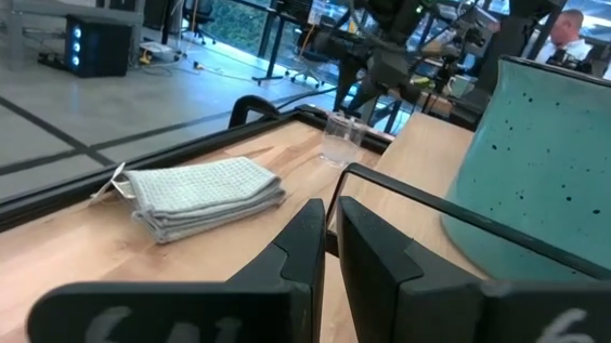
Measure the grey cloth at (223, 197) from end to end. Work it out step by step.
Physical span ≈ 17.6 cm
Endpoints: (135, 208), (282, 190)
Span in the image = √((282 - 135)² + (208 - 190)²) = 148 px
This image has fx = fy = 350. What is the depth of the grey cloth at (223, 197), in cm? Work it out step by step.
Depth = focal length · physical span / span in the image = 350 · 17.6 / 148 = 41.6 cm
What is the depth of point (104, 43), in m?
3.099
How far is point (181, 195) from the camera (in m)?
0.384
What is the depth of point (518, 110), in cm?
16.3
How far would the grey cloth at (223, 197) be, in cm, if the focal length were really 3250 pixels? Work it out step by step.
Depth = focal length · physical span / span in the image = 3250 · 17.6 / 148 = 386.5 cm
